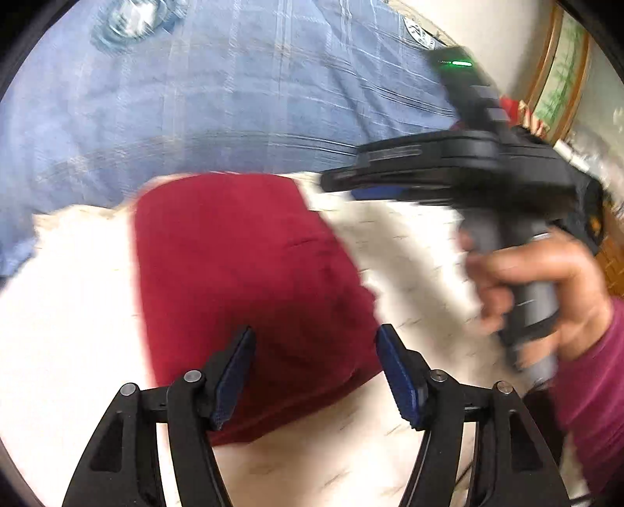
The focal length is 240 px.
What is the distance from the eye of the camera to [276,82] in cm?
24.3

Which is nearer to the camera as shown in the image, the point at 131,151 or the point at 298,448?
the point at 298,448

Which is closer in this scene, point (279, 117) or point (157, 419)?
point (157, 419)

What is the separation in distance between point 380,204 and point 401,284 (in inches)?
6.35

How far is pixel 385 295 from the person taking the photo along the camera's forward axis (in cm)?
22.3

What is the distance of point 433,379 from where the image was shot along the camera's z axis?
0.070 meters

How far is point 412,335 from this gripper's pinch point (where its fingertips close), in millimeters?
111

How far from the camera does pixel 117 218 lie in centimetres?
22.4

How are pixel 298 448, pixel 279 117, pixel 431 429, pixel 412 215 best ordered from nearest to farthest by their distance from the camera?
pixel 431 429 → pixel 298 448 → pixel 279 117 → pixel 412 215

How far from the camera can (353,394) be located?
0.497 ft

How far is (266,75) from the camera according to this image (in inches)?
9.14

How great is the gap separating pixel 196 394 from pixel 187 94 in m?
0.303

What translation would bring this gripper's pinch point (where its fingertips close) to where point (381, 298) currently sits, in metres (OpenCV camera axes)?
(0.063, -0.004, 0.089)

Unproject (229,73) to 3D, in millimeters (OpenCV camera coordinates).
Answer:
(-106, -238, 211)

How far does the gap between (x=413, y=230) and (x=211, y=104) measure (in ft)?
1.042

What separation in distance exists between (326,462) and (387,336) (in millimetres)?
94

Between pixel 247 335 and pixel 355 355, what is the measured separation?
87mm

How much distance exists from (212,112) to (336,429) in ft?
1.102

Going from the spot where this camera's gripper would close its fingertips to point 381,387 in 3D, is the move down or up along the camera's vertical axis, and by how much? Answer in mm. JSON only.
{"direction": "down", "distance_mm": 56}

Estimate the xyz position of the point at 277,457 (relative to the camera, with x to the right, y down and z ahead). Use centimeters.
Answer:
(-2.3, 11.6, 11.0)

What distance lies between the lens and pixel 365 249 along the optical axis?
267 millimetres

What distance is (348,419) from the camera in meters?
0.137

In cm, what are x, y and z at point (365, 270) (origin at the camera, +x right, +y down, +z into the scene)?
(5.1, 0.4, 24.2)

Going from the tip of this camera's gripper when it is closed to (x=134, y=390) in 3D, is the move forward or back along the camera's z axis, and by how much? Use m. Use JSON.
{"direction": "back", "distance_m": 0.073}

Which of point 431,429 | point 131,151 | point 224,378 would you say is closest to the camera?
point 431,429

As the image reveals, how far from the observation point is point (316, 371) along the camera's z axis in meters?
0.147

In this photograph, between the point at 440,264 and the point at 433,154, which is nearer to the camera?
the point at 433,154
